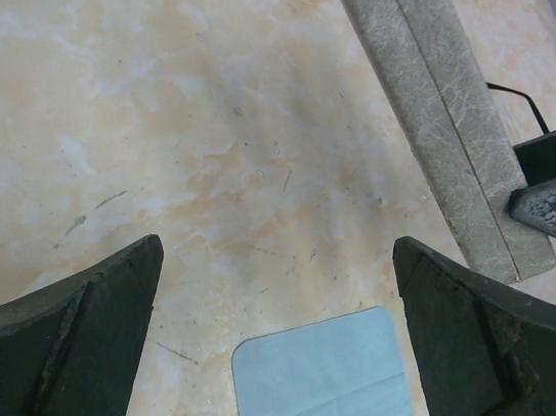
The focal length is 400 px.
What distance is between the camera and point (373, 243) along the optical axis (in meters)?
0.319

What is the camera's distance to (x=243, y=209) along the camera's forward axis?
0.877ft

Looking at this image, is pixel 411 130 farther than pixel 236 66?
No

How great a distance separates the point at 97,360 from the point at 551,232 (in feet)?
0.551

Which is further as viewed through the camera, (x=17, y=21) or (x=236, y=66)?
(x=236, y=66)

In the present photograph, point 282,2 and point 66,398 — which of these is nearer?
point 66,398

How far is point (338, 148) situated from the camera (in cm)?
32.5

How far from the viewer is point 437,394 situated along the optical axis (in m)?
0.111

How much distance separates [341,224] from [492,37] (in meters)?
0.393

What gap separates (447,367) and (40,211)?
200 mm

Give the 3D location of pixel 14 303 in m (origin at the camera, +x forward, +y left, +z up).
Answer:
(0.088, 0.058, -0.021)

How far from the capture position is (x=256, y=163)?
0.281 metres

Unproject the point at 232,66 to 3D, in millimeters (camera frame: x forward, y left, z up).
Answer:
(290, 33, 104)

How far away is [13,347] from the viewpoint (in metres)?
0.068

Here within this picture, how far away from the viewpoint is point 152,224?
0.234m

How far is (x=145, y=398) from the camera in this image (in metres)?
0.211

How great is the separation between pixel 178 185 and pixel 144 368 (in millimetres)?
106

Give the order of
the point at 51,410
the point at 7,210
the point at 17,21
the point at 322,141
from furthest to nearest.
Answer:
the point at 322,141 → the point at 17,21 → the point at 7,210 → the point at 51,410

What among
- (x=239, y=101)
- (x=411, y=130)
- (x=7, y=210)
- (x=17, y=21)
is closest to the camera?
(x=411, y=130)

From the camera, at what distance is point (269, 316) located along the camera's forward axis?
259mm

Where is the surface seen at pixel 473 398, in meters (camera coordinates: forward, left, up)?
(0.091, -0.044, -0.043)

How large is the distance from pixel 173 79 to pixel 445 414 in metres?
0.239

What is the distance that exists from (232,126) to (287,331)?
0.471 ft
